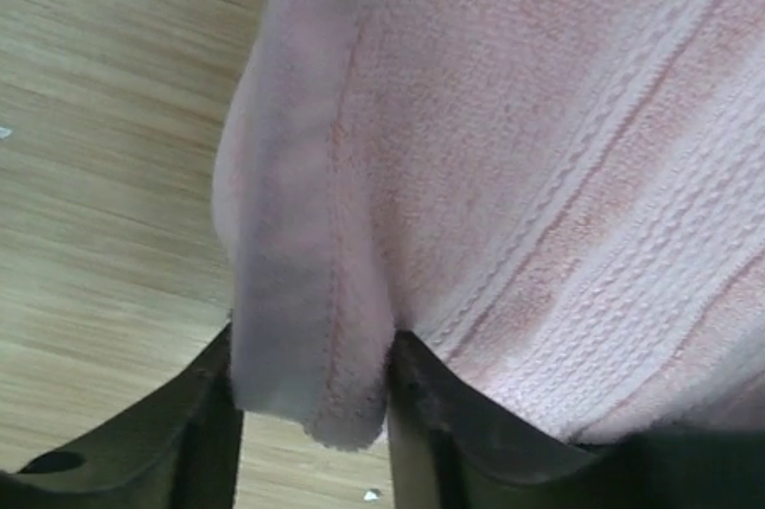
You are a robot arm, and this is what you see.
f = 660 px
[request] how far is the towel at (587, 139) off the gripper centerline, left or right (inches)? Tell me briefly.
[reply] Estimate: 1.9 inches right.
